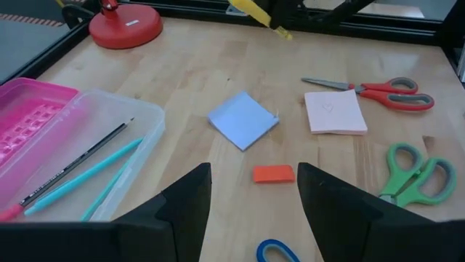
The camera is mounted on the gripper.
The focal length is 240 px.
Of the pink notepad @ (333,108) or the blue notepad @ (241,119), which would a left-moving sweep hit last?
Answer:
the blue notepad
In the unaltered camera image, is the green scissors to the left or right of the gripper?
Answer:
right
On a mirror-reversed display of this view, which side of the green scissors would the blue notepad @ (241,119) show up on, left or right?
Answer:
right
